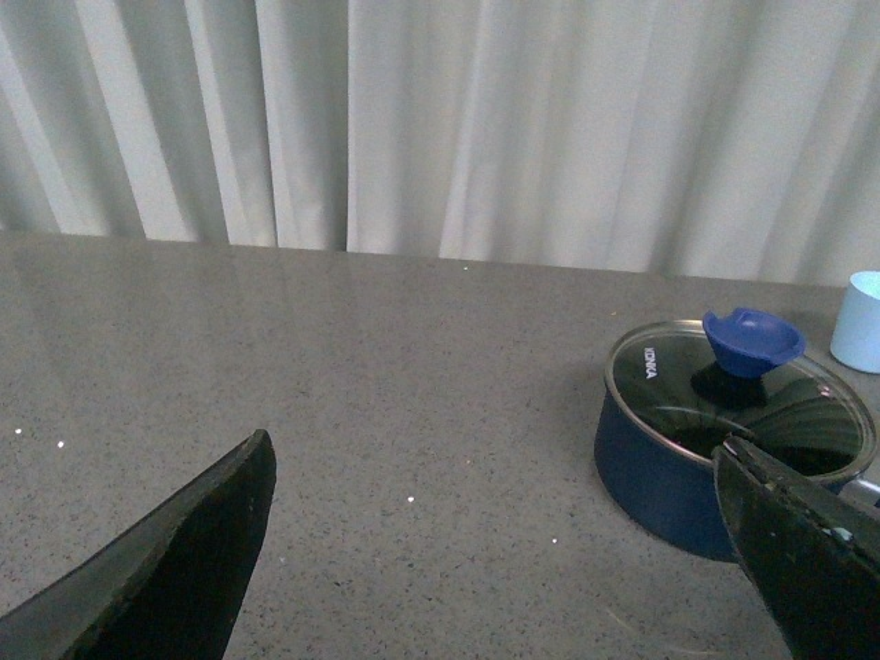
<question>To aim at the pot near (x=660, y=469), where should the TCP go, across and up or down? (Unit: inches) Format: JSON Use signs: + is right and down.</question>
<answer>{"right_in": 5.1, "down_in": 6.7}</answer>
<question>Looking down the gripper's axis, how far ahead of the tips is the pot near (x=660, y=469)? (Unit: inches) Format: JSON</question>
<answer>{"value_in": 6.9}</answer>
